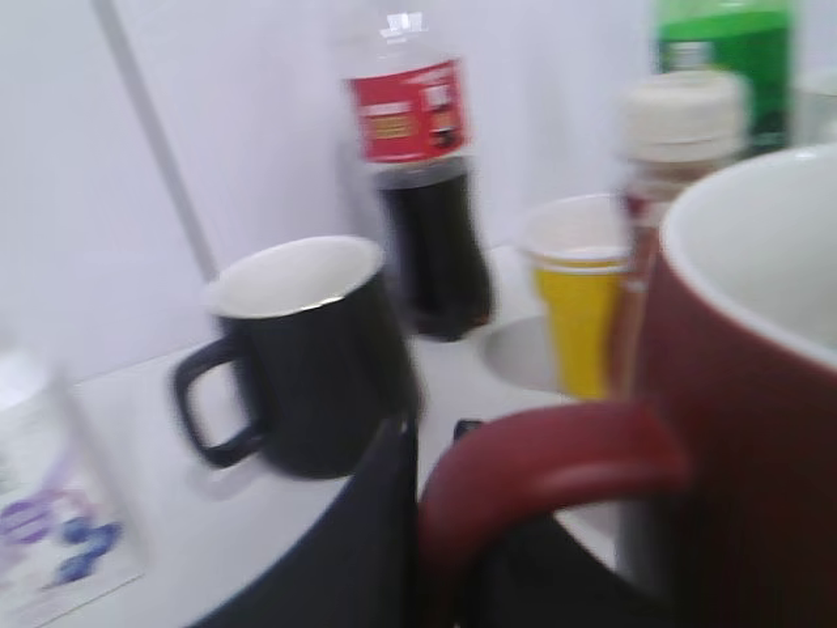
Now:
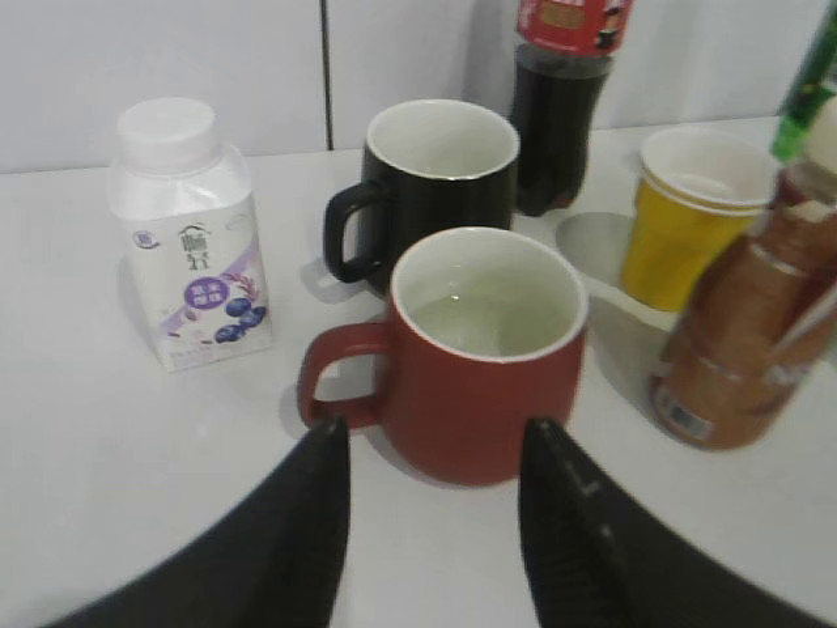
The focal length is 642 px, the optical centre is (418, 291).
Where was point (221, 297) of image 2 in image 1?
[44, 523]
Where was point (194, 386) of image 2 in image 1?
out of view
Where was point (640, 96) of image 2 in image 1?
[540, 198]
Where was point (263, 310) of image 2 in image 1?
[116, 528]
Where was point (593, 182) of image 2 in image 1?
[511, 290]
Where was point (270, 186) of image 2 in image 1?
[163, 386]
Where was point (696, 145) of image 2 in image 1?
[579, 214]
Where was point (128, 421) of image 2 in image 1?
out of view
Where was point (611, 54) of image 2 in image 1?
[462, 151]
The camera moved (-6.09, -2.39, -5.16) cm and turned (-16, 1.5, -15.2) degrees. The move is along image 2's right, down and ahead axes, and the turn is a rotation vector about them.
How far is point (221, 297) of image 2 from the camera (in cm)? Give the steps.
In image 1: (44, 523)
Lens distortion: small
Corrected for the turn = (44, 523) rotated by (16, -1.5, 15.2) degrees = (12, 235)
Disparity in x = 12 - 221 = -209 px
Pixels from centre = 12 - 418 = -406 px
Depth = (focal length * move right - pixels from centre * move ahead) / disparity = (642 * (-6.09) - (-406) * (-5.16)) / (-209) = (-3909.78 - 2094.96) / (-209) = -6004.74 / (-209) = 28.7 cm
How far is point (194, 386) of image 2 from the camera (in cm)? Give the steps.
In image 1: out of view, so can't triangulate
Depth by eye ~ 31.1 cm
